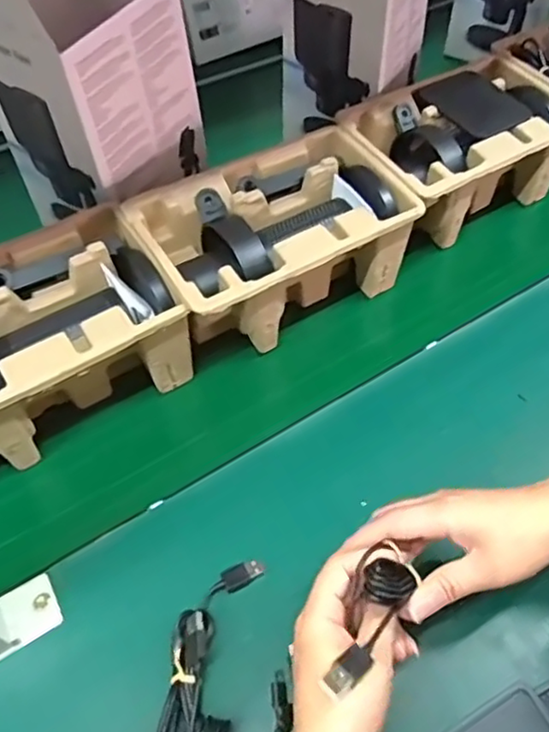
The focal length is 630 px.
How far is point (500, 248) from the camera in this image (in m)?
0.682

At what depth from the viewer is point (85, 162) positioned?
0.553 meters

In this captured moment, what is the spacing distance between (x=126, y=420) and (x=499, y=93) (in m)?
0.505

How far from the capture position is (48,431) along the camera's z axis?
0.555 metres

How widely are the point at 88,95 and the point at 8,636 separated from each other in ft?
1.313

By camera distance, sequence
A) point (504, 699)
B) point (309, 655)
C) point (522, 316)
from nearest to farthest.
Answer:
point (309, 655)
point (504, 699)
point (522, 316)

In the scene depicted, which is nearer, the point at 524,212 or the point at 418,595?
the point at 418,595

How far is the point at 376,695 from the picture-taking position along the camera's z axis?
0.329 m

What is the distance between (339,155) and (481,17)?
0.406 metres

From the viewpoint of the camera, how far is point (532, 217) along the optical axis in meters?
0.705

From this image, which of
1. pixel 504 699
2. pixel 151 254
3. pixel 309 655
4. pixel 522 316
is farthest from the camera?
pixel 522 316

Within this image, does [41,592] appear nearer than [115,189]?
Yes

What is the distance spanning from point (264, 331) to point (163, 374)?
0.093 m

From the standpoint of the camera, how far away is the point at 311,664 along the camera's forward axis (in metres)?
0.346

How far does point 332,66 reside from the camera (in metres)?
0.647

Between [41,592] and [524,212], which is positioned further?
[524,212]

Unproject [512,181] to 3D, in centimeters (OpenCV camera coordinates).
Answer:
(26.7, -20.7, 67.3)

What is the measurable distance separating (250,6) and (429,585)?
76.2 cm

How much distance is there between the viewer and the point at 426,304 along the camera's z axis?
2.207ft

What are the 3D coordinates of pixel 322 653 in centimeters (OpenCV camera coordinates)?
(2.8, 15.6, 34.8)

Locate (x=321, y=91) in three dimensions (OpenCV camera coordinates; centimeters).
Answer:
(5.2, -30.2, 67.9)

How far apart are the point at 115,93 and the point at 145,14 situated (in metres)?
0.072

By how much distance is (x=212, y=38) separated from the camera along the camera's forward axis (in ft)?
2.745
